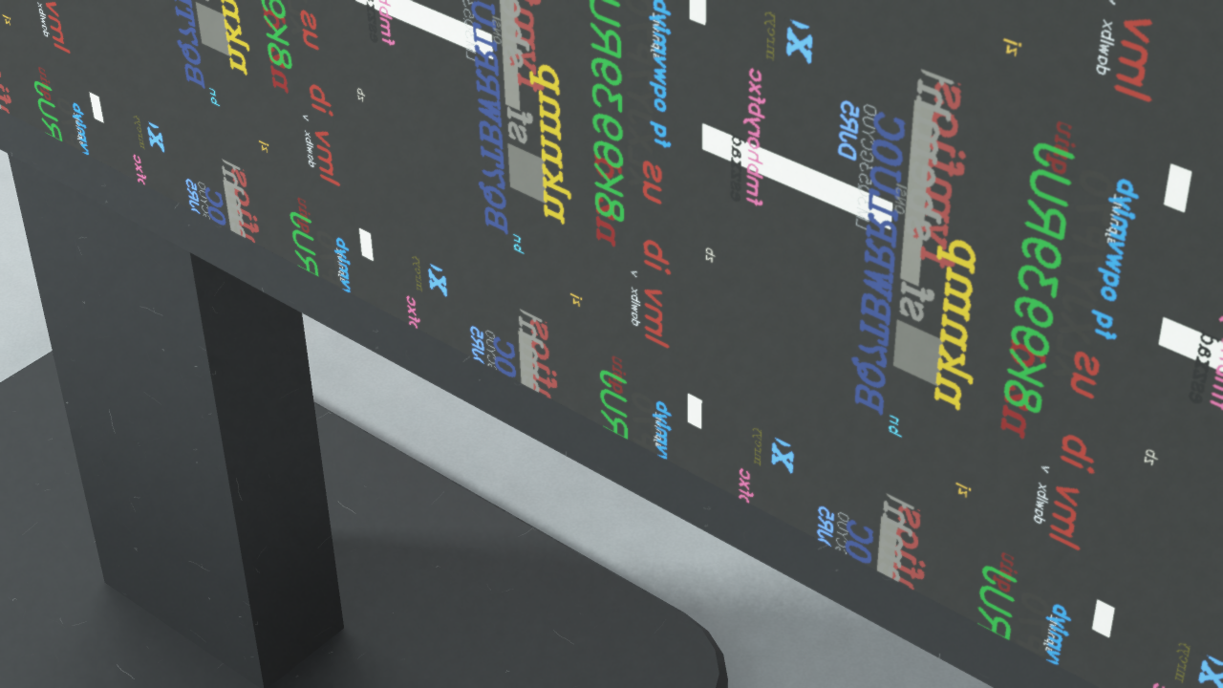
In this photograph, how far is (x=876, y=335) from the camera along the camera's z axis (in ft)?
0.93

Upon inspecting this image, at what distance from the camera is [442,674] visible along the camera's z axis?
1.600 feet

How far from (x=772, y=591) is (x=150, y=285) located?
175mm

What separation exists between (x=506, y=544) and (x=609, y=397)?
0.20 m

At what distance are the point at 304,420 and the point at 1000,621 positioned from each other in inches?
7.93

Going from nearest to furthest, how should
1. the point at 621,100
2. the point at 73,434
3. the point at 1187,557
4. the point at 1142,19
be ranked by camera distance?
the point at 1142,19, the point at 1187,557, the point at 621,100, the point at 73,434

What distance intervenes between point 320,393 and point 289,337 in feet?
0.46

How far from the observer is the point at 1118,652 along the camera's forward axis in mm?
284

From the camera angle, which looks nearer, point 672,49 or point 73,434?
point 672,49

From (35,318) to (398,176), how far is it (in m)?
0.30

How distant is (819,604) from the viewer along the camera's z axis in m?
0.52

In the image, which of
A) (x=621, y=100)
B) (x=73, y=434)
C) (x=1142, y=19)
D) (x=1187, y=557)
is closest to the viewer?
(x=1142, y=19)

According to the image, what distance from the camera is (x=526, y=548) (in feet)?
1.70

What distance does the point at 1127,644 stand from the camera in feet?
0.92

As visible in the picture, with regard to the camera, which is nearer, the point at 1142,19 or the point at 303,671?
the point at 1142,19

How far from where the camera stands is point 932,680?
1.630 ft

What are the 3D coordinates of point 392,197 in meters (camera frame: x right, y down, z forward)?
(-0.034, -0.023, 0.340)

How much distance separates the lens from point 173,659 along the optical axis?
0.49 meters

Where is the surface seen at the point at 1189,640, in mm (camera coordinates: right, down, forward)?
(73, 38, 274)

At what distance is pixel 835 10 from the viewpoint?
0.26 m

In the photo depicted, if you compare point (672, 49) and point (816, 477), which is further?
point (816, 477)

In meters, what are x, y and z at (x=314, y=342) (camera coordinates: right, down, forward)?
(-0.082, 0.000, 0.600)

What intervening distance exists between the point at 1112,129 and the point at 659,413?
0.328 ft
